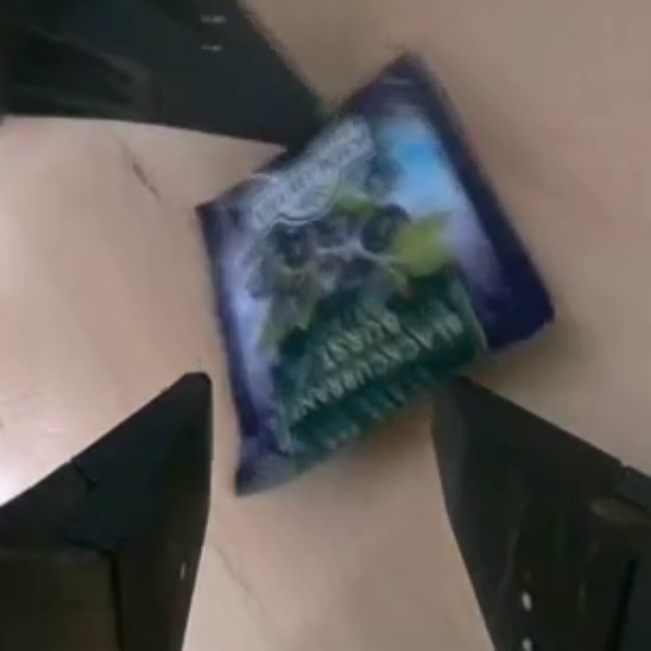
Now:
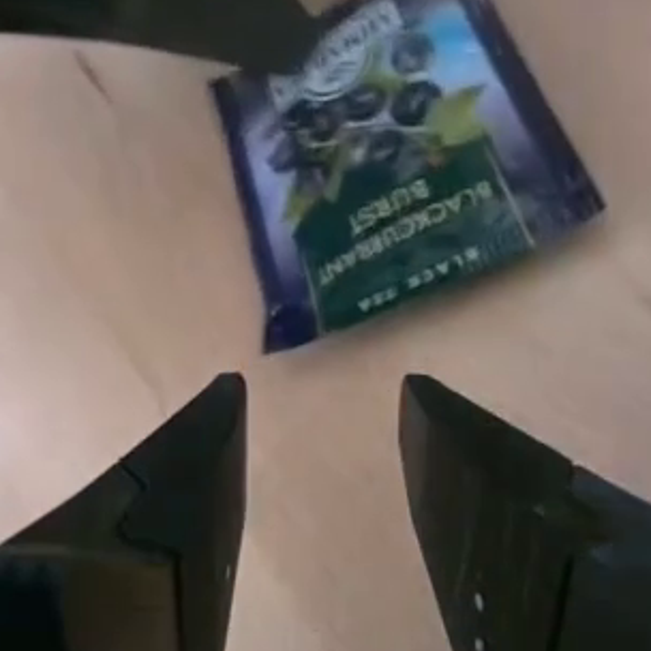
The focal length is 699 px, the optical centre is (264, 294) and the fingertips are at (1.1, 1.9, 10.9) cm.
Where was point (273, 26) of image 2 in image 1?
[274, 103]
